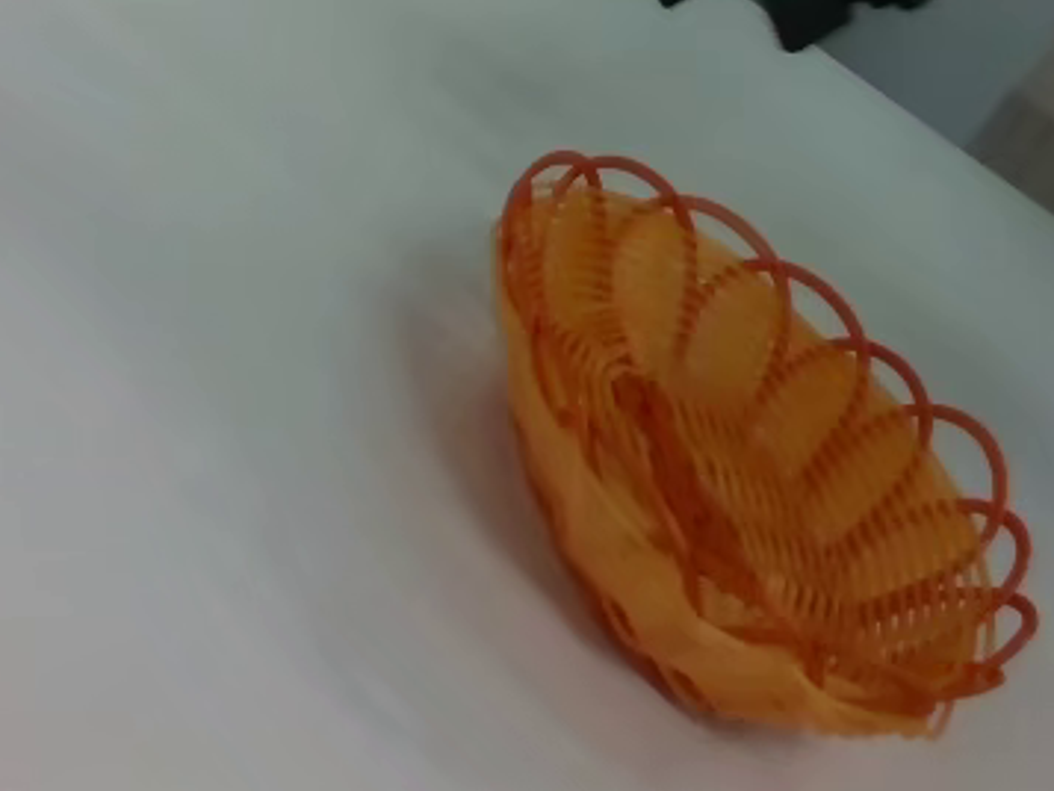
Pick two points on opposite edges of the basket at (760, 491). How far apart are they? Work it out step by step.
True size ≈ 15.2 cm
Edge pixels: (494, 261), (974, 695)
Size in the image = √((974 - 494)² + (695 - 261)²) = 647 px
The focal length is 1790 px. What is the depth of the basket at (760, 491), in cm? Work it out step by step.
Distance = focal length × true size / size in the image = 1790 × 15.2 / 647 = 42.1 cm
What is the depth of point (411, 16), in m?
0.654
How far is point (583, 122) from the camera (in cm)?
65.2
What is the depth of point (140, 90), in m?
0.511
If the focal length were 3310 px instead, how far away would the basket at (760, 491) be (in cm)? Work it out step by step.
Distance = focal length × true size / size in the image = 3310 × 15.2 / 647 = 77.8 cm
